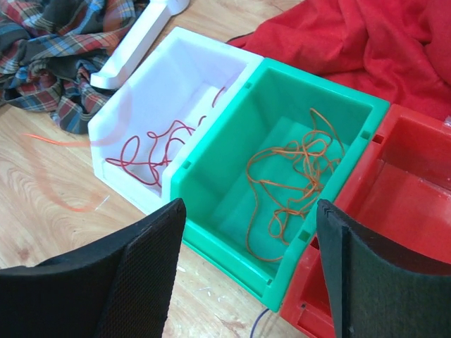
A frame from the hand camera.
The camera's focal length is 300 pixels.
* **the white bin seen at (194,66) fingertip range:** 26.3 cm
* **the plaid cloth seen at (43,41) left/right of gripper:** Left
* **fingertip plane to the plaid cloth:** 30.2 cm
